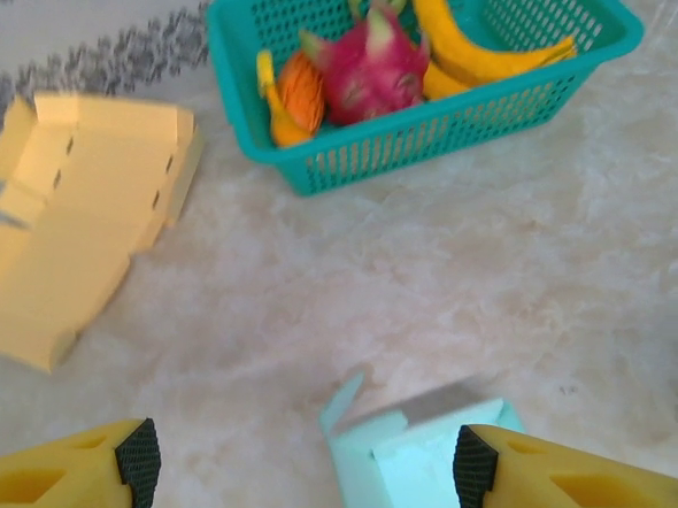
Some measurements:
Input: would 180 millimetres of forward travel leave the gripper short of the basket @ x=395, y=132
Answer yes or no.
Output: yes
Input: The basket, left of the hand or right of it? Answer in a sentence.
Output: That's right.
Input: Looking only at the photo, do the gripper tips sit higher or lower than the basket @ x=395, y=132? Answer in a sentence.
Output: The gripper tips are lower in the photo.
